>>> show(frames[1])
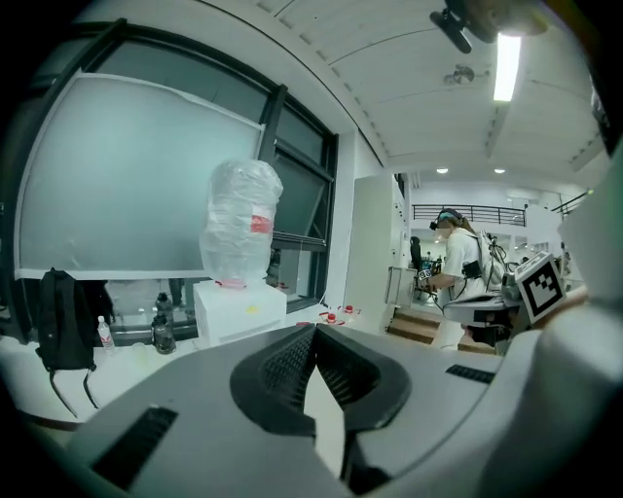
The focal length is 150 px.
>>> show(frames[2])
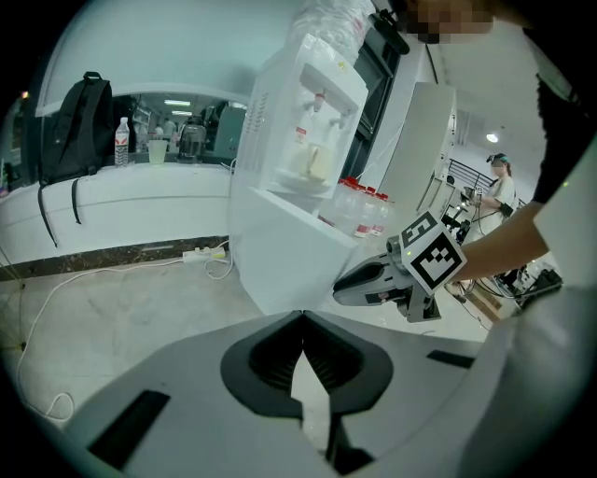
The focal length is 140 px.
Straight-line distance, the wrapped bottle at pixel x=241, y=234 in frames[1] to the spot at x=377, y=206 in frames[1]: 132 centimetres.
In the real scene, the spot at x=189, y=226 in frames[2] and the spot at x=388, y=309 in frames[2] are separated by 104 centimetres, point to point.
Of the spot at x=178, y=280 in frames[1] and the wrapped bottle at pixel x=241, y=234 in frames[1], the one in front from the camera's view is the wrapped bottle at pixel x=241, y=234 in frames[1].
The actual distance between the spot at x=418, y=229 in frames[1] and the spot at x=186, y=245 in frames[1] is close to 811 centimetres.
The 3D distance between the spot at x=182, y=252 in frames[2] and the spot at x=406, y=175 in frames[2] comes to 174 centimetres.
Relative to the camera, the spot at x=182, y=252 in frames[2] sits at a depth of 54 centimetres.
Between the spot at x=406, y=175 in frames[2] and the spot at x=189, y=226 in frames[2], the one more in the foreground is the spot at x=189, y=226 in frames[2].
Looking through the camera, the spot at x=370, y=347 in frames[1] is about 7 centimetres away.
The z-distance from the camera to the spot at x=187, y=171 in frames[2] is 41 centimetres.
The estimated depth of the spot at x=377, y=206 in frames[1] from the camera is 137 centimetres.
